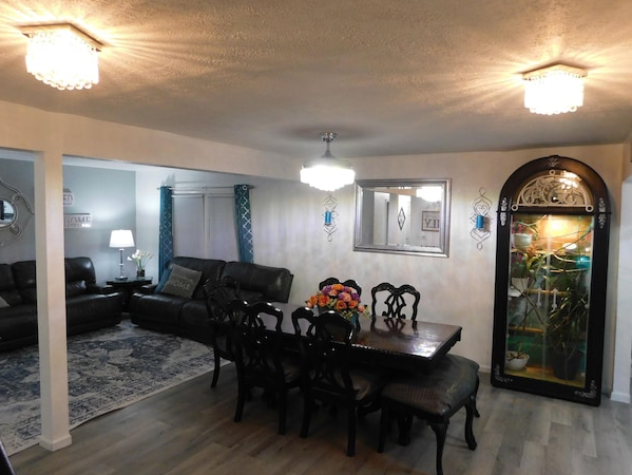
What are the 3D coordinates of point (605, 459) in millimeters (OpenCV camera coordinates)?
(2005, 1542, 3168)

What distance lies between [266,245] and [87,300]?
2.47 meters

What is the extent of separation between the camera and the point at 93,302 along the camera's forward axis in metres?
5.97

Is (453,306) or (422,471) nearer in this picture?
(422,471)

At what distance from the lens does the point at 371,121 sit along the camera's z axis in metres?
3.18

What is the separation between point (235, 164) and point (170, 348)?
244cm

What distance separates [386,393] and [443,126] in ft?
6.40

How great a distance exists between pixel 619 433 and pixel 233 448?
2.97 meters

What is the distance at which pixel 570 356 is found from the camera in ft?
14.1

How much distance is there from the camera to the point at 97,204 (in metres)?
7.04

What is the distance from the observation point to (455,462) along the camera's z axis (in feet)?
10.1

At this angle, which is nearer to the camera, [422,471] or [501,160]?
[422,471]

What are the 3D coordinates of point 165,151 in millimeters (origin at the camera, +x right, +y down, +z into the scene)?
(-1263, -719, 3770)

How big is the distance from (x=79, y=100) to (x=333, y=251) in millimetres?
3539

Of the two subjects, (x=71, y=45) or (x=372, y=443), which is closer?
(x=71, y=45)

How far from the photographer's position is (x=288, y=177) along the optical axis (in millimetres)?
5254

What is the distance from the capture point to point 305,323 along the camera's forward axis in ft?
12.7

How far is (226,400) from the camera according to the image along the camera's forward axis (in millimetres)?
4035

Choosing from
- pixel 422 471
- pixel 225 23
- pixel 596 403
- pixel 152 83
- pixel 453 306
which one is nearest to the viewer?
pixel 225 23

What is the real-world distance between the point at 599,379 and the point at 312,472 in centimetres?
277

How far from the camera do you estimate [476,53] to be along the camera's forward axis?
1816 mm

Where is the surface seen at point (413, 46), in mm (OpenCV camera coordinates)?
(371, -729, 1744)

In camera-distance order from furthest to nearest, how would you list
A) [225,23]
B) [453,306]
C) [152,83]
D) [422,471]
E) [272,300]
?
[272,300], [453,306], [422,471], [152,83], [225,23]
